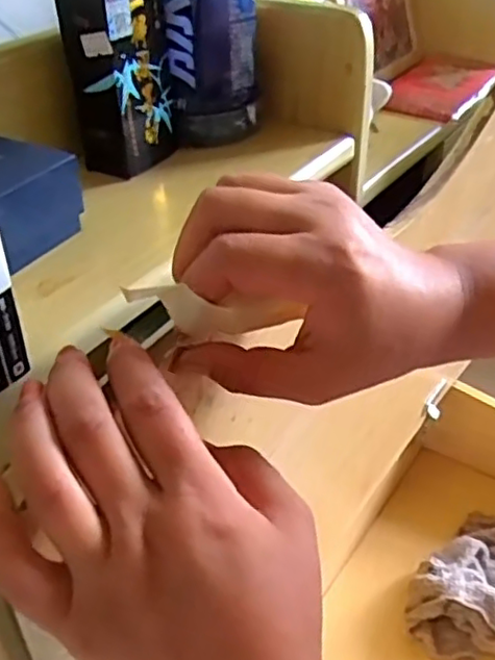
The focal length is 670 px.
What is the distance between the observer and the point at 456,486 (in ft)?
3.245

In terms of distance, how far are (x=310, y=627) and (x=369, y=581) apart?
2.123 feet

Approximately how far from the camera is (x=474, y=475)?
99.2 centimetres

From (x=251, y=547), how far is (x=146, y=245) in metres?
0.223

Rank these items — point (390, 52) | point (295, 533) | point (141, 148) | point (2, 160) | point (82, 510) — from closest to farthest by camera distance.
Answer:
1. point (82, 510)
2. point (295, 533)
3. point (2, 160)
4. point (141, 148)
5. point (390, 52)

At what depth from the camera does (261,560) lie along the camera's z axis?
0.736 feet

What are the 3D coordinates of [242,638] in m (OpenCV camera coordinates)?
(-0.002, 0.099, 0.214)

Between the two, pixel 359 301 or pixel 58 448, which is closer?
pixel 58 448

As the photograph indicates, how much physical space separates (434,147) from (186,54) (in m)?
0.299

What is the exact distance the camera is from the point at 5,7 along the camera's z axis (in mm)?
476

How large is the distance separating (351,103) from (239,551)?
362mm

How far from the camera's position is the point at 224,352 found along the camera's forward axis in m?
0.270

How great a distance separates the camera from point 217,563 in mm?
216

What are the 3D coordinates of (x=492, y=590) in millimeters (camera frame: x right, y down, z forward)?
(282, 301, 779)

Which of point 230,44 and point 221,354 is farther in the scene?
point 230,44

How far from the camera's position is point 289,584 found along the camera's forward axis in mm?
230

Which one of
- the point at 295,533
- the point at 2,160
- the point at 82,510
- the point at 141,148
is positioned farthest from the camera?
the point at 141,148

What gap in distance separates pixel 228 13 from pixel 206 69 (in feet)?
0.122

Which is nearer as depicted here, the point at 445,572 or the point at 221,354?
the point at 221,354

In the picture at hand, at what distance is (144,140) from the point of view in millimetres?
438

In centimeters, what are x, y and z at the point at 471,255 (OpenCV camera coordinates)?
(10.0, -3.3, 30.3)

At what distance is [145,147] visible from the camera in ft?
1.445

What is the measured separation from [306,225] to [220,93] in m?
0.250
